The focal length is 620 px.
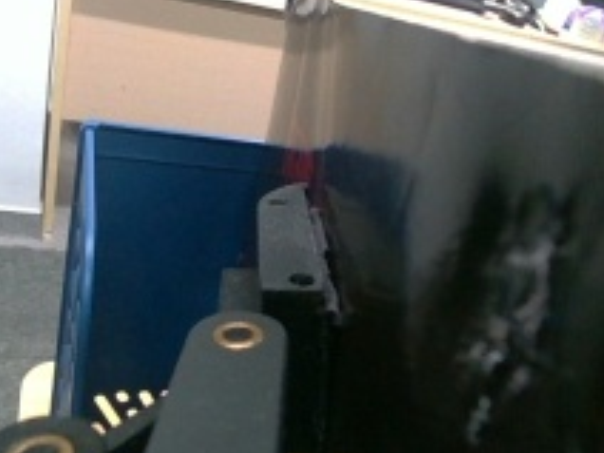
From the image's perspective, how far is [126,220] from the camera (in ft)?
0.773

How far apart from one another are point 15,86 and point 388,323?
4.732ft

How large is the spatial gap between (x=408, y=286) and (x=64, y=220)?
1.678 m

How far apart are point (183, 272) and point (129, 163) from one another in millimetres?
57

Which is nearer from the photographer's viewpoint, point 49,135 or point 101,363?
point 101,363

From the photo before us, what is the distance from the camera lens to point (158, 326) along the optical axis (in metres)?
0.271

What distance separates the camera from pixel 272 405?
62 millimetres

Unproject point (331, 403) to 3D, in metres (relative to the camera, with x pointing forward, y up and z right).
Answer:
(0.092, -0.026, 0.004)

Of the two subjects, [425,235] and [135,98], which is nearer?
[425,235]

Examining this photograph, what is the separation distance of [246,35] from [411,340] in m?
1.461

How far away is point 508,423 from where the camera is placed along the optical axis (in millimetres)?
57

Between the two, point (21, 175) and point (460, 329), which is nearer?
point (460, 329)

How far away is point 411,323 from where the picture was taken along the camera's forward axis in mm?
75

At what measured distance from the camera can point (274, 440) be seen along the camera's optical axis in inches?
2.29

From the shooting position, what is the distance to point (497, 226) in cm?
6.2

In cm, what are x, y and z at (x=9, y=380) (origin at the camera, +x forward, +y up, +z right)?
(115.4, -29.4, -55.7)

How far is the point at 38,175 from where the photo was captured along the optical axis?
1.466 metres
